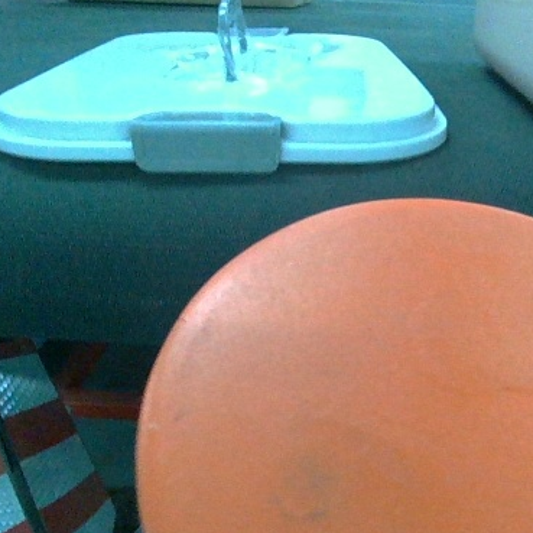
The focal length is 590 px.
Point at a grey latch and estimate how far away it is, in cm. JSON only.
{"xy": [202, 140], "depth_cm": 24.9}
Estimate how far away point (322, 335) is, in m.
0.071
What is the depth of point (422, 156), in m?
0.276
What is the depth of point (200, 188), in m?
0.248
